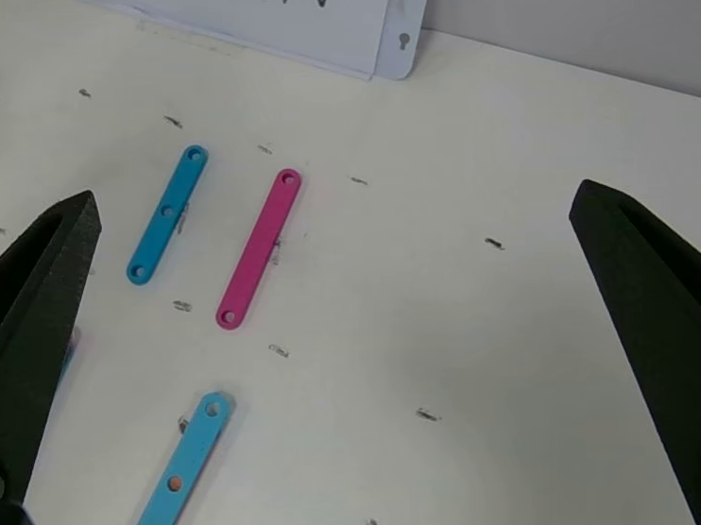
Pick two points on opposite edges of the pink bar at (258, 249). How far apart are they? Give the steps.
Physical span ≈ 12.9 cm
Edges: (224, 328), (293, 170)
Span in pixels = sqrt((293 - 224)^2 + (328 - 170)^2) = 172 px
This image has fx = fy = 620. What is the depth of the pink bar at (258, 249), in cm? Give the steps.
Depth = focal length * physical span / span in pixels = 620 * 12.9 / 172 = 46.5 cm
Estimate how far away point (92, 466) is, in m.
0.400
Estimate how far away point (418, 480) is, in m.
0.372
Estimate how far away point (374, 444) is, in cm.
38.4
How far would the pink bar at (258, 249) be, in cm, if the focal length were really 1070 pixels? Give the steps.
Depth = focal length * physical span / span in pixels = 1070 * 12.9 / 172 = 80.2 cm
